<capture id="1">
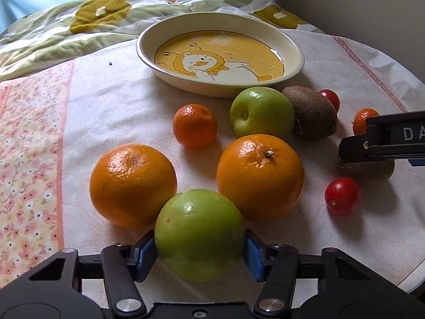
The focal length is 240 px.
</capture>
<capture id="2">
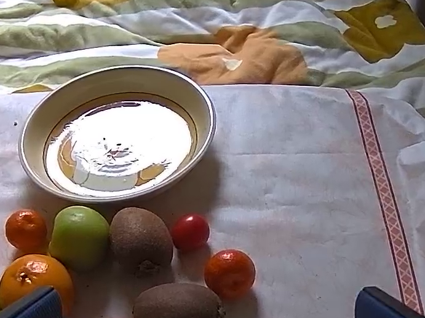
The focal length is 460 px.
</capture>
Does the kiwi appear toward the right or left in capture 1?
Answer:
right
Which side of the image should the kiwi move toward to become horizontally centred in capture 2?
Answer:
right
